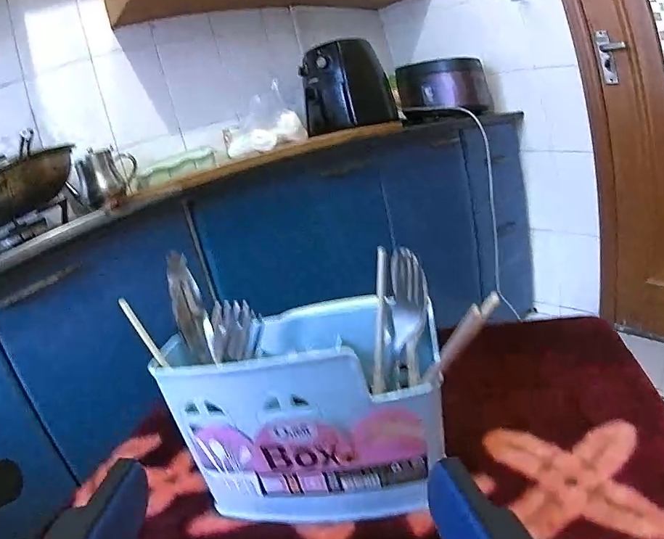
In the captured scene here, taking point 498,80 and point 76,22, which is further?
point 498,80

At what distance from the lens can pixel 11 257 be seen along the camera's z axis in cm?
54.7

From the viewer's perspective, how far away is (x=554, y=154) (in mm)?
1408

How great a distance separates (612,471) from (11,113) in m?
1.344

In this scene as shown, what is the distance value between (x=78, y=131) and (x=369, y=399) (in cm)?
113.3

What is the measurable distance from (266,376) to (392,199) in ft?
2.825

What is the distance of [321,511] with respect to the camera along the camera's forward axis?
0.958ft

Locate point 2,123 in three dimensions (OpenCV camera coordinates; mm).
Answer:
(-827, -427, 882)

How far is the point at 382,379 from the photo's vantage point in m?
0.301

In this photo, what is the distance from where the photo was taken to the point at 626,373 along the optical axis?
37.1 cm

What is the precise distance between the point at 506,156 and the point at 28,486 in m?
1.602

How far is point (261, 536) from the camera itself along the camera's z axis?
0.919 feet

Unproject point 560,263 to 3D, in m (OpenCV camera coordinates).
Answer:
(0.863, -0.052, 1.529)

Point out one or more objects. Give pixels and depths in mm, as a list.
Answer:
- dark red floral cloth (575, 410): 343 mm

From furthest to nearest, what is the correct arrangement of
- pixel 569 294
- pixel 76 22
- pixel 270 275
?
pixel 569 294, pixel 76 22, pixel 270 275

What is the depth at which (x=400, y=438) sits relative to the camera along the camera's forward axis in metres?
0.269

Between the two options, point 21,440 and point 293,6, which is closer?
point 21,440

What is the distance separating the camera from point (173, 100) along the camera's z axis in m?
1.192
